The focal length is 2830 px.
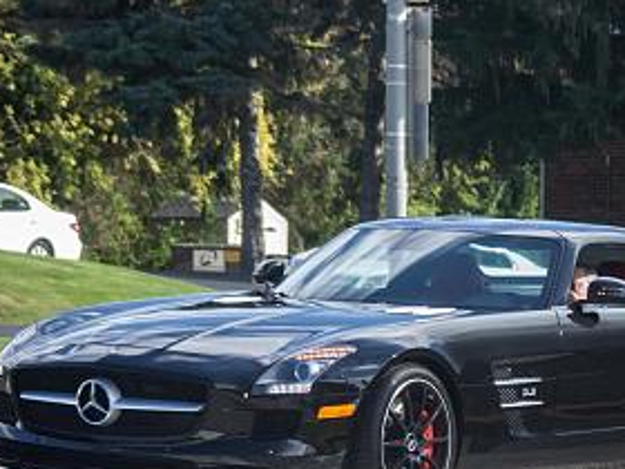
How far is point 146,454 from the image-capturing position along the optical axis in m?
12.7

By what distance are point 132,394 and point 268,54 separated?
47964mm

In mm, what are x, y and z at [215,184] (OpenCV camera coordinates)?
(-2676, -1384, 77875)

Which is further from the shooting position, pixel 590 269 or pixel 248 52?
pixel 248 52

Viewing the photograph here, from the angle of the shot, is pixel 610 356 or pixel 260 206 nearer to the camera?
pixel 610 356

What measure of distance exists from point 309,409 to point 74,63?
48716 millimetres

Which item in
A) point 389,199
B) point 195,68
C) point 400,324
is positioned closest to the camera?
point 400,324

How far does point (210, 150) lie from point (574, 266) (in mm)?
55467

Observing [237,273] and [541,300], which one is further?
[237,273]

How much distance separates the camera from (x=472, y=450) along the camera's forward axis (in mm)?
13362

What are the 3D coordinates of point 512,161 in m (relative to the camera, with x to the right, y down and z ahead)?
(4.03, -1.46, 56.94)

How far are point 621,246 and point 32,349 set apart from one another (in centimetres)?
342

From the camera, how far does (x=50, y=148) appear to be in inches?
2695

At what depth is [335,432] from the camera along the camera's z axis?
41.5ft

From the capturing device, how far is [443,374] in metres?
13.2

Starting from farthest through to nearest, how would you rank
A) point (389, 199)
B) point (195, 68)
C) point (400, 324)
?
point (195, 68)
point (389, 199)
point (400, 324)

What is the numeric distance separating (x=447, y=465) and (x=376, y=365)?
27.7 inches

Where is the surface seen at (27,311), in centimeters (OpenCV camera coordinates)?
(-396, 107, 3934)

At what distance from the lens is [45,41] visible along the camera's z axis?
6163cm

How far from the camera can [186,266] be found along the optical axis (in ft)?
259

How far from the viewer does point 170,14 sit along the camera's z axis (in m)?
59.6

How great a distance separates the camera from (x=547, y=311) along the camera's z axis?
552 inches

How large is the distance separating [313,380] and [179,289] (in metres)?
31.8
